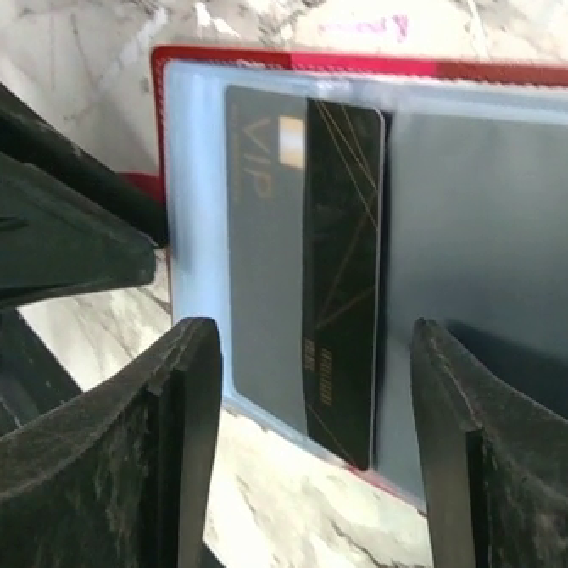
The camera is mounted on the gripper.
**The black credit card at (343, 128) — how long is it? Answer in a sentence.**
That's around 3.3 inches.

